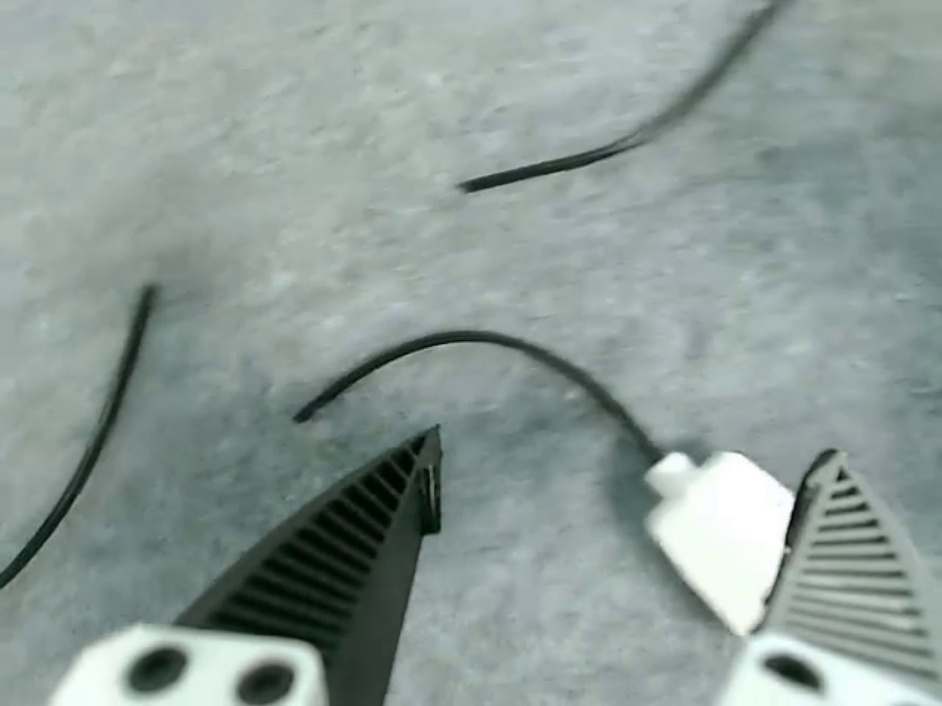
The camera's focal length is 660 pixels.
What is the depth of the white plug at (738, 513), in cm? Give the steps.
Actual size ≈ 3.3 cm
Opposite edges: (677, 571), (775, 480)
Apparent size = √((775 − 677)² + (571 − 480)²) = 134 px
Depth = focal length × actual size ÷ apparent size = 660 × 3.3 ÷ 134 = 16.3 cm
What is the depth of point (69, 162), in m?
0.24
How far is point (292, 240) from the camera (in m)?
0.22
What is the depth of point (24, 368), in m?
0.23
